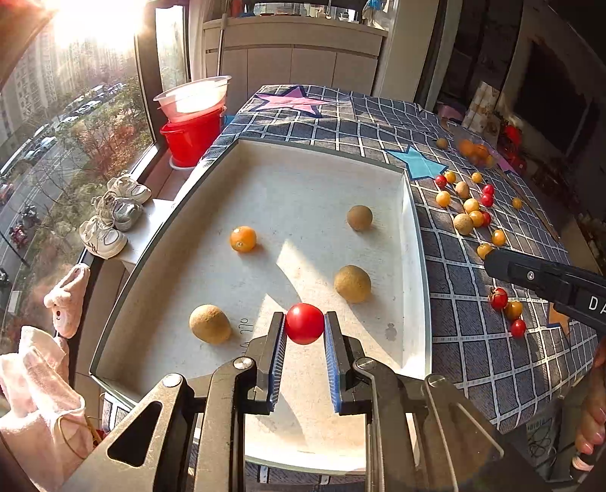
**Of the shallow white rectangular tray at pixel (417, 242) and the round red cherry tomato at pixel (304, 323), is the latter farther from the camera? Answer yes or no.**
No

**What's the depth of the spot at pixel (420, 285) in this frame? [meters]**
0.158 m.

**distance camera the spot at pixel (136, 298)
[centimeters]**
Looks like 13.8 cm.

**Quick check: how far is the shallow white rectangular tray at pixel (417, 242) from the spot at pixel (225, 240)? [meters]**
It comes to 0.166 m.

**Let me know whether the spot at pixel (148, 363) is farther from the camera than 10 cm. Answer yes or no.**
Yes

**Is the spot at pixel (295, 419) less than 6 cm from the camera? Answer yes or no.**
No

